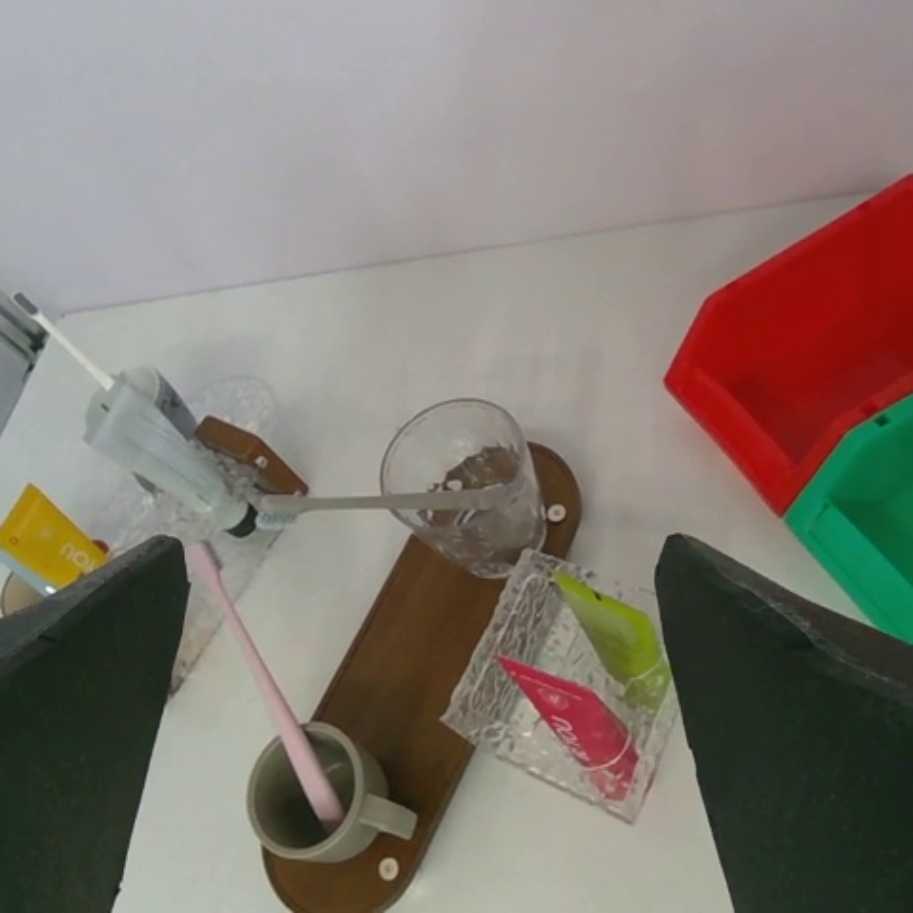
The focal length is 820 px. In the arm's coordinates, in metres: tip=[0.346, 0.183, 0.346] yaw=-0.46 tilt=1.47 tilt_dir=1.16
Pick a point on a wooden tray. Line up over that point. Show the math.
Wooden tray: pixel (421, 632)
Where the gripper would land: (674, 824)
Gap right in the picture: about -0.131 m
Gap up in the picture: about 0.114 m
Picture right, in the arm's axes = (cos(yaw), sin(yaw)) = (cos(-0.46), sin(-0.46)) = (0.896, -0.444)
Picture up, in the arm's axes = (-sin(yaw), cos(yaw)) = (0.444, 0.896)
Move = gap right * picture right + gap up * picture up = -0.131 * (0.896, -0.444) + 0.114 * (0.444, 0.896) = (-0.067, 0.160) m
Target = tip + move = (0.346, 0.183) + (-0.067, 0.160) = (0.279, 0.343) m
Length of the move = sqrt((-0.067)^2 + 0.160^2) = 0.173 m
Lined up before the move (within 0.02 m)? 0.173 >= 0.02, so no
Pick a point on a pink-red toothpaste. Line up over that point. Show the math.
Pink-red toothpaste: pixel (573, 708)
Where the gripper would land: (674, 824)
Gap right in the picture: about -0.019 m
Gap up in the picture: about 0.027 m
Picture right, in the arm's axes = (cos(yaw), sin(yaw)) = (cos(-0.46), sin(-0.46)) = (0.896, -0.444)
Picture up, in the arm's axes = (-sin(yaw), cos(yaw)) = (0.444, 0.896)
Move = gap right * picture right + gap up * picture up = -0.019 * (0.896, -0.444) + 0.027 * (0.444, 0.896) = (-0.005, 0.033) m
Target = tip + move = (0.346, 0.183) + (-0.005, 0.033) = (0.341, 0.216) m
Length of the move = sqrt((-0.005)^2 + 0.033^2) = 0.033 m
Lined up before the move (within 0.02 m)? 0.033 >= 0.02, so no
